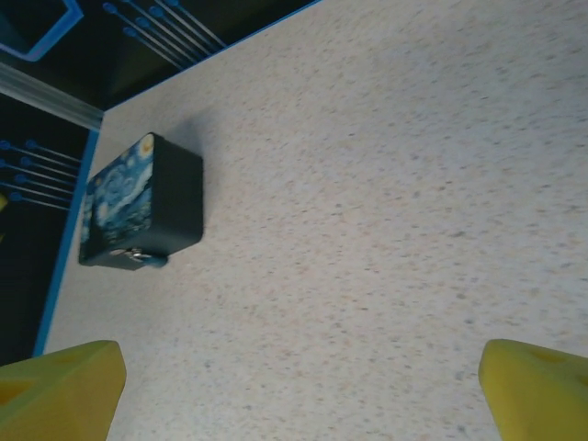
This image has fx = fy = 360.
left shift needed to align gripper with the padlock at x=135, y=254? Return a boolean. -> true
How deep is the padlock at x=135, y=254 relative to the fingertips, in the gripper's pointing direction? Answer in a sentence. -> For the fingertips to be even with the padlock at x=135, y=254, the arm must advance 314 millimetres.
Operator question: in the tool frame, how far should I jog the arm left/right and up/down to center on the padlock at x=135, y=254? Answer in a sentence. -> In the gripper's frame, pointing the fingers straight at the padlock at x=135, y=254 calls for a shift of 202 millimetres to the left and 159 millimetres down.
